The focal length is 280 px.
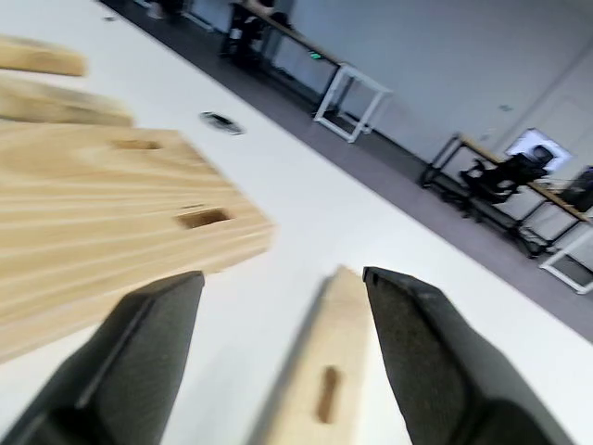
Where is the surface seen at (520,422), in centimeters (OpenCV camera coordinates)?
(3.8, 3.0, 4.6)

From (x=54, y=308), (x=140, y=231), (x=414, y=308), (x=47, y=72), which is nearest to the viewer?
(x=414, y=308)

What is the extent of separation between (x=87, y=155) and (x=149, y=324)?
0.172 meters

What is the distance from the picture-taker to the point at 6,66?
0.247 m

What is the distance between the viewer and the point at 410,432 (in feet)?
0.224

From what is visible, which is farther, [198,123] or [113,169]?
[198,123]

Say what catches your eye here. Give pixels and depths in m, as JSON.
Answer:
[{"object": "slotted leg", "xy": [324, 390], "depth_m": 0.136}]

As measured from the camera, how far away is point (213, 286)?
18.3 cm

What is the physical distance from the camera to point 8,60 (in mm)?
246

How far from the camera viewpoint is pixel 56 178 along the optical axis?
159mm

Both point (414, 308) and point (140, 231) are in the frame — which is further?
point (140, 231)

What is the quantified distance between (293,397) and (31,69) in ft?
1.222

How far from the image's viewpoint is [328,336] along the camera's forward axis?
160 millimetres

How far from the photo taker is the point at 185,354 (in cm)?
8.9

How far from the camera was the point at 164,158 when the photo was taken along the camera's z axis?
0.218 metres

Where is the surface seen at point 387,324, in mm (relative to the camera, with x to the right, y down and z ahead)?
(28, 25, 84)

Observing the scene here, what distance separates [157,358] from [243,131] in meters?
0.360

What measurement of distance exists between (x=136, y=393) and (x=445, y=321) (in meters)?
0.069
